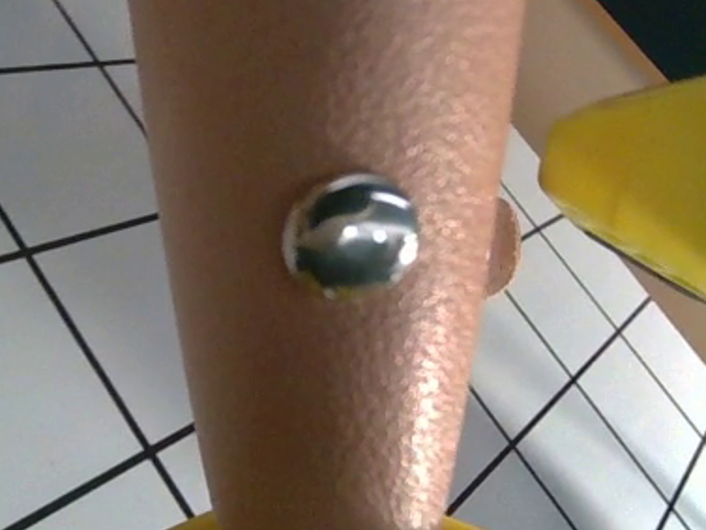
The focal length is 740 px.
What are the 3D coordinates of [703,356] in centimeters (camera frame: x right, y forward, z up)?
(31.8, 69.2, -8.4)

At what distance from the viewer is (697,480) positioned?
1.739 ft

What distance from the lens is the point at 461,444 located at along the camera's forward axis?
40.3 centimetres

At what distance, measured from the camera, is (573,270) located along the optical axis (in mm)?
597

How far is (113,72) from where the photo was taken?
403 mm

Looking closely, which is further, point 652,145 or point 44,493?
point 44,493

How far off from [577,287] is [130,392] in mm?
392

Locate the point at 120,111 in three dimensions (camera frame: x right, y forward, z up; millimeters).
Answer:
(-124, 389, 82)

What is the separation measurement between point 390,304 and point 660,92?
159 millimetres

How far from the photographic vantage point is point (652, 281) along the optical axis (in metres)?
0.681

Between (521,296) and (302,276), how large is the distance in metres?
0.506

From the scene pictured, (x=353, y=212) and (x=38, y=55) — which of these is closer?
(x=353, y=212)

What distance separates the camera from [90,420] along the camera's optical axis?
28.1 centimetres

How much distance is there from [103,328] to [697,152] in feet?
0.766

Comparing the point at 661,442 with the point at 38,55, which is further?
the point at 661,442

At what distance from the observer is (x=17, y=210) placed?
0.315 meters

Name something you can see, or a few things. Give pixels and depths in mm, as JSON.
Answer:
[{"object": "silver snap", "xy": [353, 231], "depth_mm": 36}]

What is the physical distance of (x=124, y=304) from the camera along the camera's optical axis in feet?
1.054
